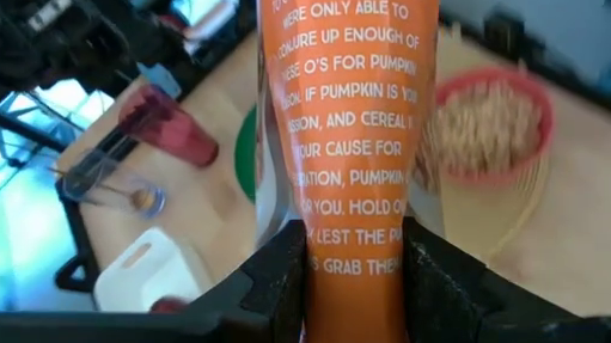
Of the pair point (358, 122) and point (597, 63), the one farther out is point (597, 63).
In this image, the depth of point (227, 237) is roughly 62.0 cm.
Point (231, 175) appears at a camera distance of 67.0 cm.
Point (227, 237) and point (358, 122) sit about 56.1 cm from each other.
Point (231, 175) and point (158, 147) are 12.6 cm apart.
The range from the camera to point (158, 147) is 61.9 cm.
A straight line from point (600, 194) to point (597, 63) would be 21.9 cm long.
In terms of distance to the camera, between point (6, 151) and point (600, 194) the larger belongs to point (6, 151).
